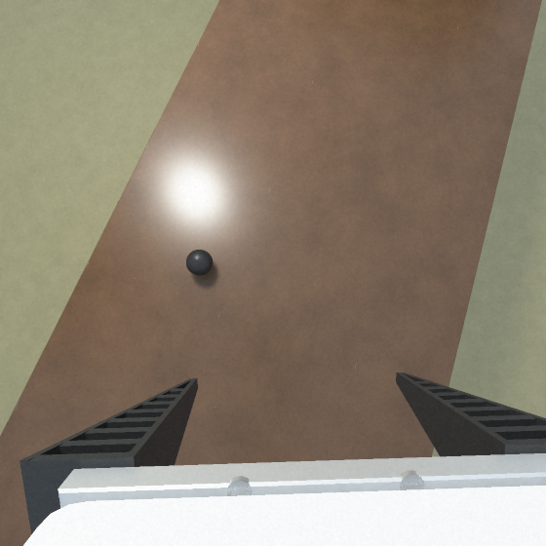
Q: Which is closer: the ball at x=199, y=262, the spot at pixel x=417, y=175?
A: The ball at x=199, y=262 is closer.
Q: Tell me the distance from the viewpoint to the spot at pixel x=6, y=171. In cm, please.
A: Somewhere near 130.2 centimeters.
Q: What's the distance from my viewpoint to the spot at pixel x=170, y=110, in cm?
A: Depth: 47.2 centimeters.
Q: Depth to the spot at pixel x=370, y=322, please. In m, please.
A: Somewhere near 0.421 meters.
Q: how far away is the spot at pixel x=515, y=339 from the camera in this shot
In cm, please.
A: Depth: 123.8 centimeters.
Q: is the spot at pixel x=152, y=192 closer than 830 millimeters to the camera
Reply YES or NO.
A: YES
